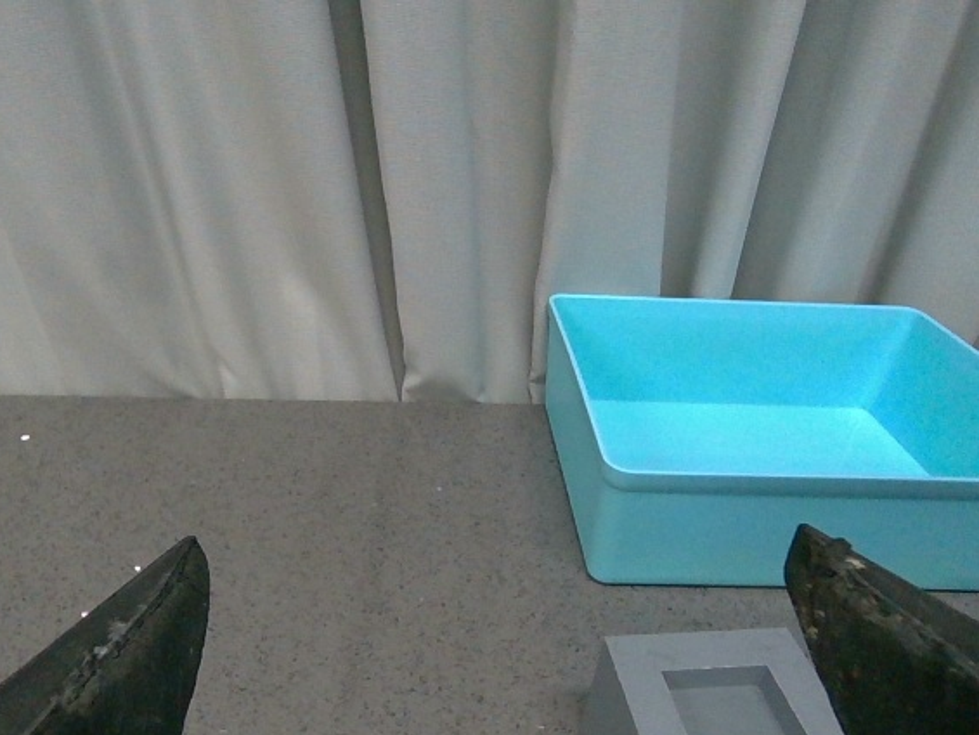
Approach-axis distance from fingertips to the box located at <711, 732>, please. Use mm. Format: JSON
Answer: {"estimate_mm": 112}
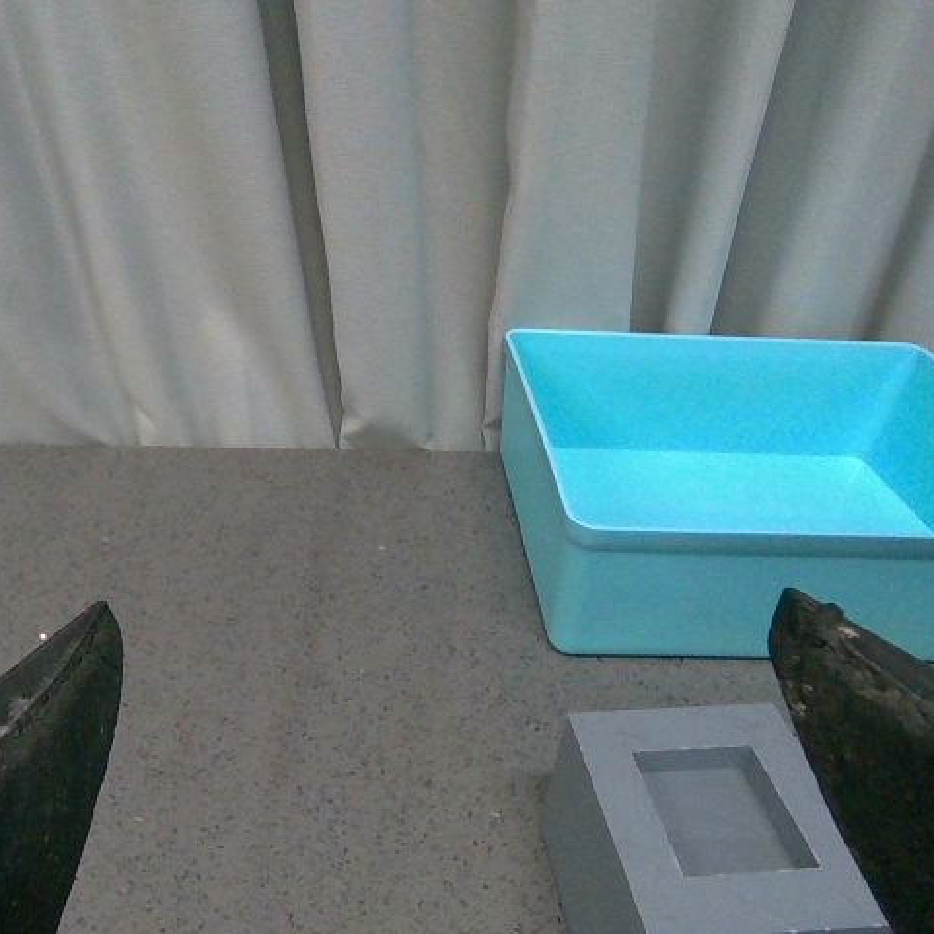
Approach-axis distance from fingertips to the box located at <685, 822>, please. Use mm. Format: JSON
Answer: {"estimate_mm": 112}
